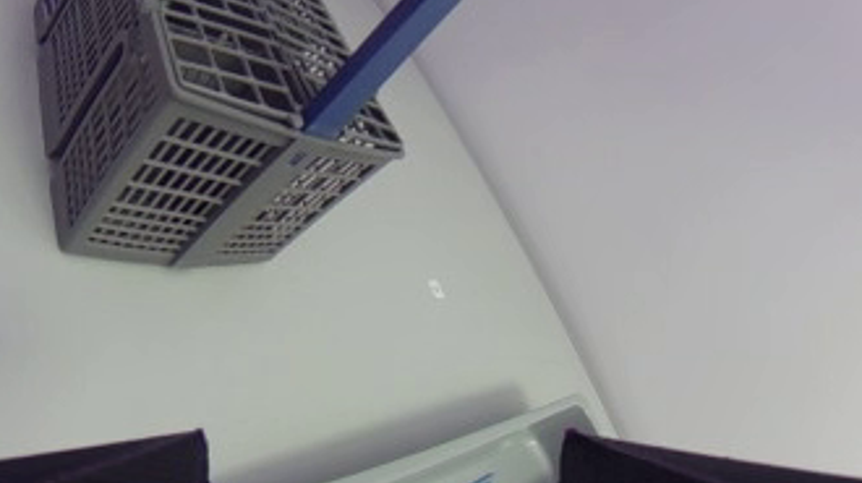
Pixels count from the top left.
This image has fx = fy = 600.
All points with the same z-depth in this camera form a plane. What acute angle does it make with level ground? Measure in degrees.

65 deg

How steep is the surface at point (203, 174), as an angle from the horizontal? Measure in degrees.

87 deg

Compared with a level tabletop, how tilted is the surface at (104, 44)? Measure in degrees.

88 deg

